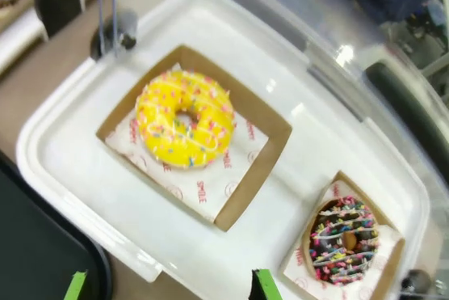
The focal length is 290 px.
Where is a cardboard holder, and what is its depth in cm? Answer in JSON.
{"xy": [249, 105], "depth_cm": 28.9}
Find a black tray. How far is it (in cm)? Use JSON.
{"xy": [8, 255], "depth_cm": 23.8}
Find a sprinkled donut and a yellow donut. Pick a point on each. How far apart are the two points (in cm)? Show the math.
Sprinkled donut: pixel (344, 242), depth ≈ 26.7 cm
Yellow donut: pixel (180, 145), depth ≈ 24.8 cm
Gap across the image ≈ 19.0 cm
Depth gap = 26.7 - 24.8 = 1.9 cm
Straight-line distance = sqrt(gap across the image^2 + depth gap^2) = sqrt(19.0^2 + 1.9^2) = 19.1 cm
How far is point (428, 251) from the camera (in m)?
0.343
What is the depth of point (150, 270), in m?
0.241
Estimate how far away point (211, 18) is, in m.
0.323
